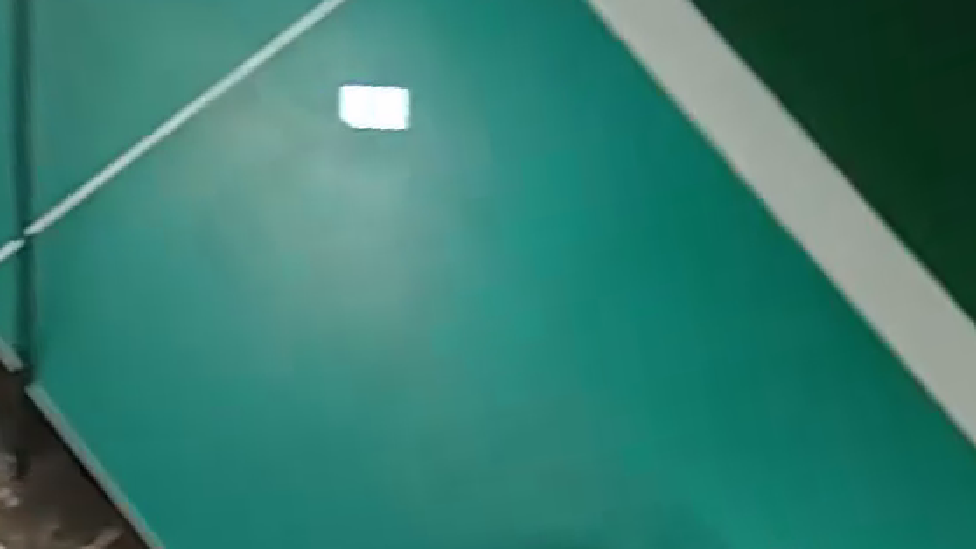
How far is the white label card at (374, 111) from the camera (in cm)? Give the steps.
Endpoints: (337, 106), (411, 110)
Actual span ≈ 3.8 cm
Apparent span = √((411 − 337)² + (110 − 106)²) = 74 px
Focal length ≈ 1130 px
Depth = focal length × actual span / apparent span = 1130 × 3.8 / 74 = 58.0 cm
